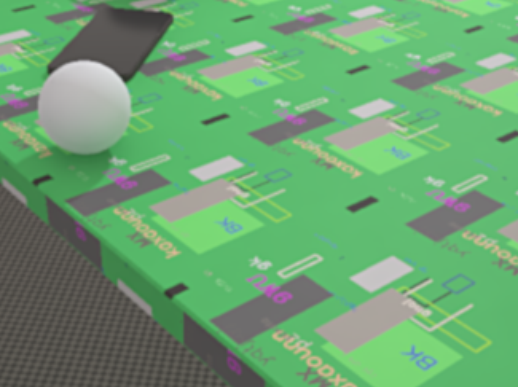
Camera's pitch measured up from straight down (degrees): 59
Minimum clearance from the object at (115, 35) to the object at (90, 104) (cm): 9
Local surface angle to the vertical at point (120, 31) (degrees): 90
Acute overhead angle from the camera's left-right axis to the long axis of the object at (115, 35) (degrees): 80
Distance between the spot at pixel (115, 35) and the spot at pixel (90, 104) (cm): 24
